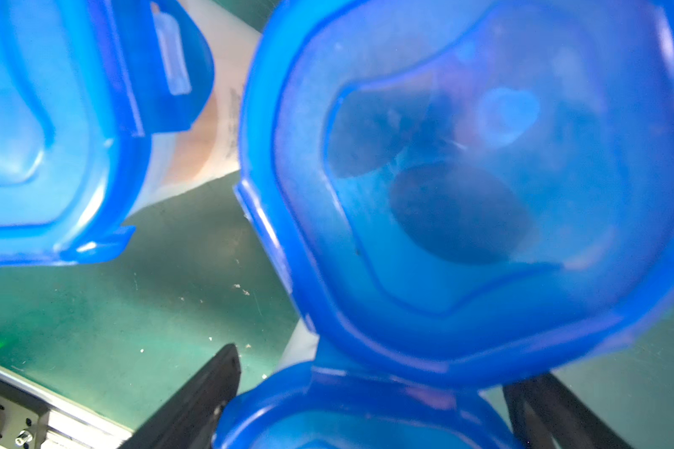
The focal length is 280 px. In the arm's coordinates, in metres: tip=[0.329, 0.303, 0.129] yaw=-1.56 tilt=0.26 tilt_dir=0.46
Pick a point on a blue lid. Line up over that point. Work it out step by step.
Blue lid: pixel (86, 70)
Going straight down, the gripper lands at: (384, 236)
Error right in the picture ≈ -0.053 m
Error up in the picture ≈ 0.081 m
Picture right, in the arm's axes = (cos(yaw), sin(yaw)) = (cos(-1.56), sin(-1.56)) = (0.011, -1.000)
Picture up, in the arm's axes = (-sin(yaw), cos(yaw)) = (1.000, 0.011)
Move = error right × picture right + error up × picture up = -0.053 × (0.011, -1.000) + 0.081 × (1.000, 0.011) = (0.080, 0.054) m
Goal = tip + move = (0.329, 0.303) + (0.080, 0.054) = (0.409, 0.357) m
Length of the move = √(0.080² + 0.054²) = 0.097 m
Lined up to begin with (within 0.02 m)? 0.097 ≥ 0.02, so no
